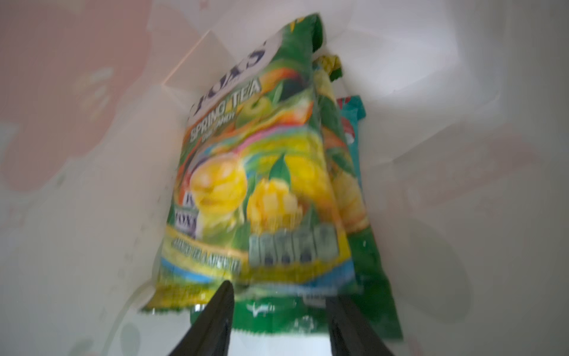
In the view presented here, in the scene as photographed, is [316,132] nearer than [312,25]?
Yes

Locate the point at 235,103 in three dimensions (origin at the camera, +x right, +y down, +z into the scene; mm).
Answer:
(-27, -42, 122)

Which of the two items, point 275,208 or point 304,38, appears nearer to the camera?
point 275,208

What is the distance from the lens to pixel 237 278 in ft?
0.308

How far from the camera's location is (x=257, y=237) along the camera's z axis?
0.298ft

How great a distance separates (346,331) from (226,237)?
64 millimetres

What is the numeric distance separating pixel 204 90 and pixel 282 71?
8.7cm

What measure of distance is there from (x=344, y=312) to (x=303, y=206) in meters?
0.039

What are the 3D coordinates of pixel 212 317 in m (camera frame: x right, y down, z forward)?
(-0.024, 0.046, 0.070)

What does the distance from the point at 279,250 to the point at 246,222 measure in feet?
0.071

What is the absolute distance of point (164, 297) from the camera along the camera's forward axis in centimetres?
11.6

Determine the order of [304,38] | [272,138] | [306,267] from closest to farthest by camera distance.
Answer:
[306,267] → [272,138] → [304,38]

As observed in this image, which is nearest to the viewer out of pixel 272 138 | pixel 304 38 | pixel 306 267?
pixel 306 267

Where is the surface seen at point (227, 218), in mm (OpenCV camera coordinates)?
(-28, 20, 105)

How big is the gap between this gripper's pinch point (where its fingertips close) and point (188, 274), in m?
0.054

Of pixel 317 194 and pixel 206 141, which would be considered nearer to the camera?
pixel 317 194

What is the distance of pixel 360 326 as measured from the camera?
6.5cm

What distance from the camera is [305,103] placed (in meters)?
0.096

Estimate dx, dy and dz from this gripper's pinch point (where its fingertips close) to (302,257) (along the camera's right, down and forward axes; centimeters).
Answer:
(1.0, -2.1, -1.5)

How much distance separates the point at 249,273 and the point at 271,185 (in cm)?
3.9

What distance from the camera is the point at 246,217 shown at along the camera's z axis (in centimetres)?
9.7

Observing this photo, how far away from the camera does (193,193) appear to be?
0.395ft

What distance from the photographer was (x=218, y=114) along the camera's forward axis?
130 millimetres

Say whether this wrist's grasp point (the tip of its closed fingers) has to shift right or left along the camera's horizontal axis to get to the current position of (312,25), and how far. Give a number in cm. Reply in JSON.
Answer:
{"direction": "right", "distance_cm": 2.2}

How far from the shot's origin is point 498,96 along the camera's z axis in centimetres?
11.4

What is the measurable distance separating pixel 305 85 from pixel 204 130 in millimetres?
74

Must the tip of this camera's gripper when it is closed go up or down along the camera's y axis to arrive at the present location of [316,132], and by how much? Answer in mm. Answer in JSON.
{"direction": "up", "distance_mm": 70}
